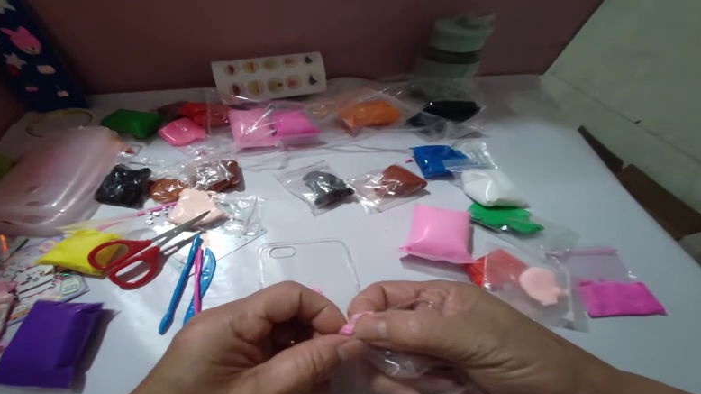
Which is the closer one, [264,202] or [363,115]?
[264,202]

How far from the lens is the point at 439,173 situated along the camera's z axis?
0.319 metres

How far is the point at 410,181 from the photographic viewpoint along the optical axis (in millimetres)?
300

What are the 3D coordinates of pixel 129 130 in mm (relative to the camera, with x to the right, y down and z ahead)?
(-261, -106, 322)

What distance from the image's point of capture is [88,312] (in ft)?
0.512

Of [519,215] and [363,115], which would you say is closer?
[519,215]

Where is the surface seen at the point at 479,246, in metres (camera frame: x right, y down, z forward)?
(0.109, 0.059, 0.264)

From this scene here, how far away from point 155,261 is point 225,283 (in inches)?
2.56

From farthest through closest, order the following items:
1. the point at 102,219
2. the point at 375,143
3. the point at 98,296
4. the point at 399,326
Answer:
1. the point at 375,143
2. the point at 102,219
3. the point at 98,296
4. the point at 399,326

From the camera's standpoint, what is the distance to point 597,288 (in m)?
0.242

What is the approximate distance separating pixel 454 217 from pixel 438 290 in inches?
4.82

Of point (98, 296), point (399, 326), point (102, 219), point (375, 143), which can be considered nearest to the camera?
point (399, 326)

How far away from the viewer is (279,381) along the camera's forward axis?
9.2cm

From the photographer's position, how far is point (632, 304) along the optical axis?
23.5 centimetres

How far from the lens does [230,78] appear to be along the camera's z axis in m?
0.386

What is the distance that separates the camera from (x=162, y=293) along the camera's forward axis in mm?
190

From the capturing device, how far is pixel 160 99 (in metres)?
0.416

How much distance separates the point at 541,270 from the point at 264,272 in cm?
20.8

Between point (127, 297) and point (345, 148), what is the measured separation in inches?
11.81

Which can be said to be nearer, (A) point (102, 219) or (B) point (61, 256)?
(B) point (61, 256)

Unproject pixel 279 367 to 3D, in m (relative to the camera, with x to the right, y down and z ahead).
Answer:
(-0.027, 0.091, 0.098)

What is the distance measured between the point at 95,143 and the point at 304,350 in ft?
1.148

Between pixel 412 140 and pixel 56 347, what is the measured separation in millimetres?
413
